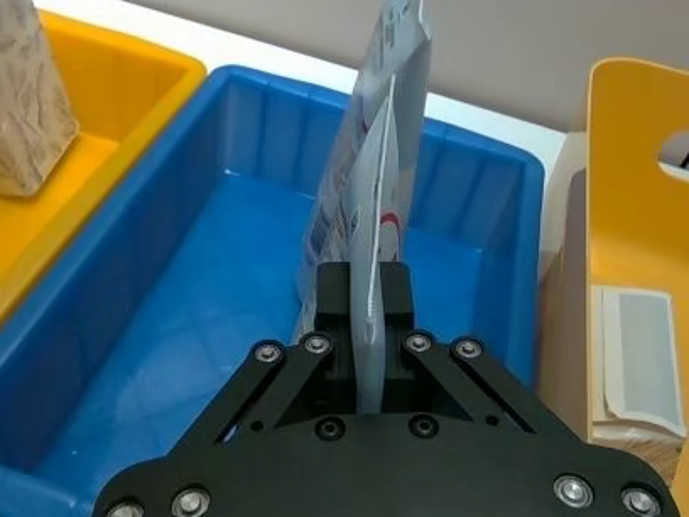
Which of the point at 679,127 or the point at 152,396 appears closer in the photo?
the point at 152,396

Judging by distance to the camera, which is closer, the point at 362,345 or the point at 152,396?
the point at 362,345

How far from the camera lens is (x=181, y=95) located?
319mm

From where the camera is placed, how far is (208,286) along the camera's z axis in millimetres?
328

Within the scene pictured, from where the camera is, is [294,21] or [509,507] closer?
[509,507]

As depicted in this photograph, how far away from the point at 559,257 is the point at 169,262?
18.5 cm

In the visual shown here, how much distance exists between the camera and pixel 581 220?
0.251m

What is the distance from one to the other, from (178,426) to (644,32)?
15.37 inches

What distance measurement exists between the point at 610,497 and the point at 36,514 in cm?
14.9

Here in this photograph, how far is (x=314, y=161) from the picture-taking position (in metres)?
0.364

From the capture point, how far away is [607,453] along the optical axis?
11.7 centimetres

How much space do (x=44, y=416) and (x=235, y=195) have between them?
0.166 metres

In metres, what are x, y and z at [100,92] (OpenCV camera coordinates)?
(-0.136, -0.092, 0.360)

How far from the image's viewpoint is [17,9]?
0.298 metres

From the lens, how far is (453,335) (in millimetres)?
336

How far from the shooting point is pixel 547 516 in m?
0.105

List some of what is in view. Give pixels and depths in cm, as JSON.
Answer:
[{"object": "blue bin", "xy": [188, 308], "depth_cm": 31.7}, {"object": "small cream pack", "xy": [637, 359], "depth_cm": 21.5}]

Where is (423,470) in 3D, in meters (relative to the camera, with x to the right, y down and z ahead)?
(0.013, 0.035, 0.113)
